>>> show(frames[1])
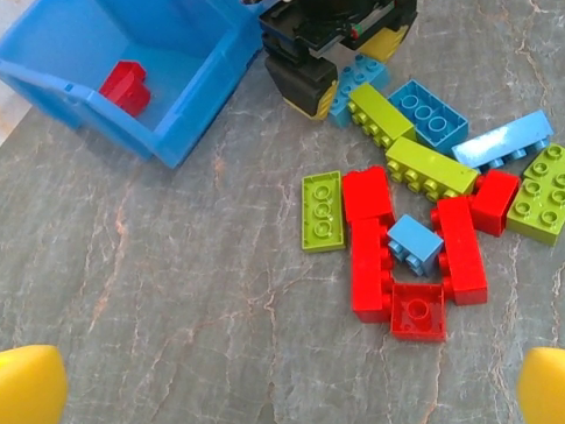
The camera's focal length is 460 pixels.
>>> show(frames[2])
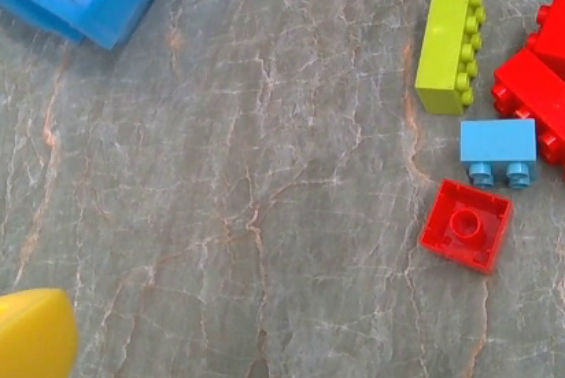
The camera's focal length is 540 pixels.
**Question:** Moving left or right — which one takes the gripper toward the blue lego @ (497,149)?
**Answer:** right

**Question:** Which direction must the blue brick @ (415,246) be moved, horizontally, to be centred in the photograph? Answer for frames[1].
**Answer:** left

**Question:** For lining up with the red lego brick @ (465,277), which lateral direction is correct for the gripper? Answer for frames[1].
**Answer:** right

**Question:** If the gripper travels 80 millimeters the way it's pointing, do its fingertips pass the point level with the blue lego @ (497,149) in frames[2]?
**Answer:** no

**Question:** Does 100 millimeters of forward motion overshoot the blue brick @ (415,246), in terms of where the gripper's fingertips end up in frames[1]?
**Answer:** no

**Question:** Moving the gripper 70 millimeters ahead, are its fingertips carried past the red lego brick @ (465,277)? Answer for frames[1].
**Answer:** no

